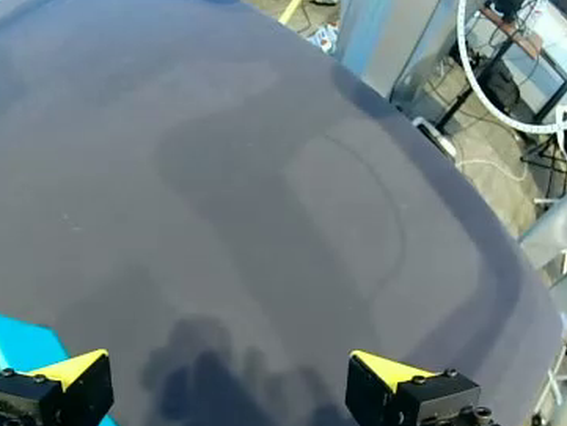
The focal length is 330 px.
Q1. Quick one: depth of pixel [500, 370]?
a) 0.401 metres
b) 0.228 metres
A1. a)

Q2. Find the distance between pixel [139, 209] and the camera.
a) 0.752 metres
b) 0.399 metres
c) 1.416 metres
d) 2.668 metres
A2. b)

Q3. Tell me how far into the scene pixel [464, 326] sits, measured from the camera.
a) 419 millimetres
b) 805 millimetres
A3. a)

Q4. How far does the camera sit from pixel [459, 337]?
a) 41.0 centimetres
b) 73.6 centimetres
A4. a)

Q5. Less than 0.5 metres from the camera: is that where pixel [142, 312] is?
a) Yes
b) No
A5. a)

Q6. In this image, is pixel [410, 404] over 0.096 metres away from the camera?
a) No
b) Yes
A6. a)

